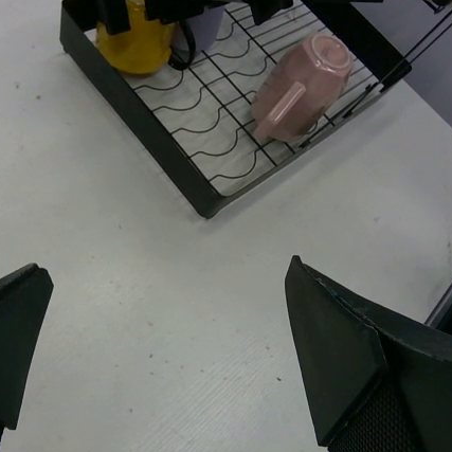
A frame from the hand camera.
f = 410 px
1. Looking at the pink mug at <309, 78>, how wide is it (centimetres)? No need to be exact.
7 centimetres
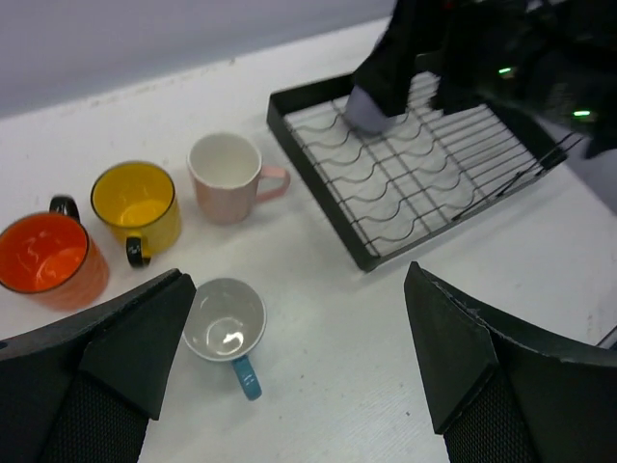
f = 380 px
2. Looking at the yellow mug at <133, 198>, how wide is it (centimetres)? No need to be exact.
8 centimetres
